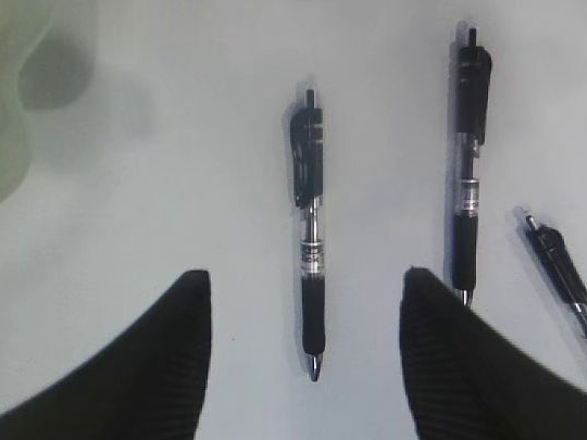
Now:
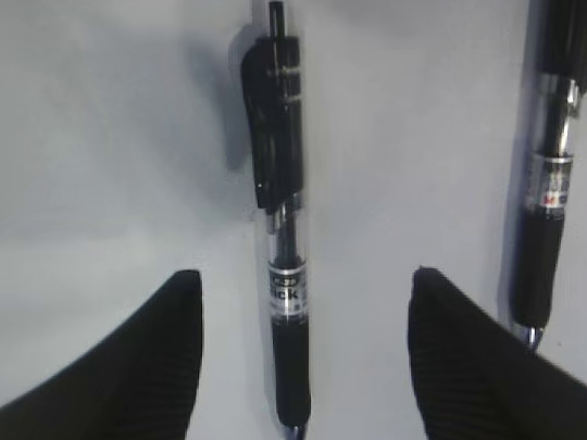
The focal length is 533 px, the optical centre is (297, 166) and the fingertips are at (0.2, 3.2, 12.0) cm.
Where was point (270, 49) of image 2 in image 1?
[306, 114]
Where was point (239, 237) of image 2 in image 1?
[282, 226]
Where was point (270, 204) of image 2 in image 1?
[303, 203]
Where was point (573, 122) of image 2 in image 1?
[476, 160]
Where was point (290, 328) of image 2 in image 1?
[314, 283]
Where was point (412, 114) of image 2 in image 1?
[386, 155]
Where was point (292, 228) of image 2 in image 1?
[316, 217]
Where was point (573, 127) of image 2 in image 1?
[477, 163]
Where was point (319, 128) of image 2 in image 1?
[332, 161]
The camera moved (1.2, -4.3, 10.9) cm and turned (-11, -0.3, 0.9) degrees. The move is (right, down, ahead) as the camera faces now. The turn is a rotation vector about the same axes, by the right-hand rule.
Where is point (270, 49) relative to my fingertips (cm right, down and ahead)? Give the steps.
Match in image 1: (306, 114)
Lens distortion: small
Corrected for the turn = (306, 114) rotated by (11, 0.3, -0.9) degrees = (308, 7)
Parallax in y = 7 - 49 = -42 px
Pixels from centre = 7 - 166 = -159 px
Depth = (focal length × move down - pixels from centre × move ahead) / parallax = (533 × (-4.3) - (-159) × 10.9) / (-42) = (-2291.9 - (-1733.1)) / (-42) = -558.8 / (-42) = 13.3 cm
Right of the camera = (x - centre x) × depth / focal length = (270 - 297) × 13.3 / 533 = -0.7 cm
Down from the camera = (y - centre y) × depth / focal length = (49 - 166) × 13.3 / 533 = -2.9 cm
Offset = (right, down, depth) - fingertips = (-0.7, -2.9, 13.3) - (0.2, 3.2, 12.0) = (-0.9, -6.1, 1.3) cm
Is that point where the fingertips would close? no
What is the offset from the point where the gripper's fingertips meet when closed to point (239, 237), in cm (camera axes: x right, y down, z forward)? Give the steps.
Match in image 1: (282, 226)
Lens distortion: small
Corrected for the turn = (282, 226) rotated by (11, 0.3, -0.9) degrees = (285, 124)
Parallax in y = 124 - 237 = -113 px
Pixels from centre = 124 - 166 = -42 px
Depth = (focal length × move down - pixels from centre × move ahead) / parallax = (533 × (-4.3) - (-42) × 10.9) / (-113) = (-2291.9 - (-457.8)) / (-113) = -1834.1 / (-113) = 16.2 cm
Right of the camera = (x - centre x) × depth / focal length = (239 - 297) × 16.2 / 533 = -1.8 cm
Down from the camera = (y - centre y) × depth / focal length = (237 - 166) × 16.2 / 533 = 2.2 cm
Offset = (right, down, depth) - fingertips = (-1.8, 2.2, 16.2) - (0.2, 3.2, 12.0) = (-2.0, -1.0, 4.2) cm
Is that point where the fingertips would close? no
